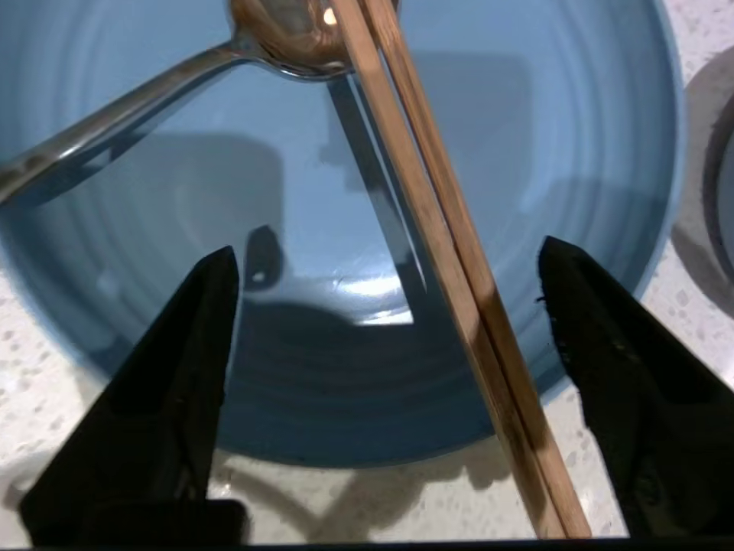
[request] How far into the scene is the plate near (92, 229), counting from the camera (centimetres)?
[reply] 14.3
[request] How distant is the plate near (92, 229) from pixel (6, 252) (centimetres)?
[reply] 2.4
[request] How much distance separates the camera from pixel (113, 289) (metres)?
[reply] 0.141
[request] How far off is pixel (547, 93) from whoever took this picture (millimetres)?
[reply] 169
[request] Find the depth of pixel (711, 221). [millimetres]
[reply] 186
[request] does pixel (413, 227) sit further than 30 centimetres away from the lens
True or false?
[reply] False
